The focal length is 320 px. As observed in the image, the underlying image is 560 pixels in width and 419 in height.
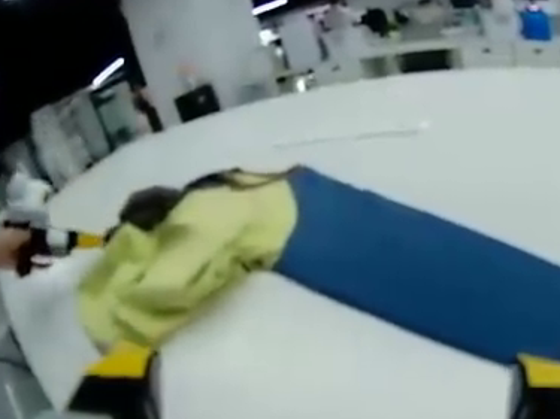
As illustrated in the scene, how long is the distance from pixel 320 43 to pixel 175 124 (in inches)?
68.67

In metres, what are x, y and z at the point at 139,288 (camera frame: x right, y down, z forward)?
(-0.130, 0.070, 0.260)

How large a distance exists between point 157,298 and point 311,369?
150 millimetres

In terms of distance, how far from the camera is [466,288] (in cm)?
19.0

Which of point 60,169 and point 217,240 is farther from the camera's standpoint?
point 60,169

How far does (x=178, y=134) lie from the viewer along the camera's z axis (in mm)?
1283

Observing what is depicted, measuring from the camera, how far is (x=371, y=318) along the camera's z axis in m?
0.204

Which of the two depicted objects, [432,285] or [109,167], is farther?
[109,167]

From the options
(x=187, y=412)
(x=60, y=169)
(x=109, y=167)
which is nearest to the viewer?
(x=187, y=412)

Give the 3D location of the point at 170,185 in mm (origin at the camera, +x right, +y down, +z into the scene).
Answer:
(-238, -51, 652)

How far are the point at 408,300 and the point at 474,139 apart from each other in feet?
1.028

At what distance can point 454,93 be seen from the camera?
0.626 metres

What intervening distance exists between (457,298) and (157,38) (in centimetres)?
344.9

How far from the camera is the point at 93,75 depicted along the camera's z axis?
4.825 metres

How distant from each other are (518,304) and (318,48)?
2.569 meters

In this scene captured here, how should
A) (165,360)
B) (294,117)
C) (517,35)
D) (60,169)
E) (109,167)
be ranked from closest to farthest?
(165,360)
(294,117)
(109,167)
(517,35)
(60,169)

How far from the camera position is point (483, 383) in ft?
0.420

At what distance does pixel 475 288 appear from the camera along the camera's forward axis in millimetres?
186

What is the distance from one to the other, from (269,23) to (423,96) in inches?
222.80

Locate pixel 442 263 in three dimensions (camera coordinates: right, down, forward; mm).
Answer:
(126, 43, 219)

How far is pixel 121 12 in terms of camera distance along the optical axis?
272.0 centimetres

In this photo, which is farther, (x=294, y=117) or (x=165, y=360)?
(x=294, y=117)

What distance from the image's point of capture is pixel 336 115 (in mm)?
708
